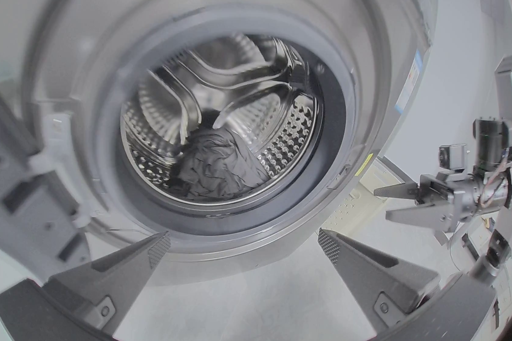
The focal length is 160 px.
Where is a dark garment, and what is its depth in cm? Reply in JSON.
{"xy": [220, 168], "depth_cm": 35.7}
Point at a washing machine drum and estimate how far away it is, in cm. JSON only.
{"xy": [205, 80], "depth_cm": 35.1}
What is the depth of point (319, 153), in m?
0.246
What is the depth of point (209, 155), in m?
0.352
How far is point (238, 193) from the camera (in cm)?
35.0
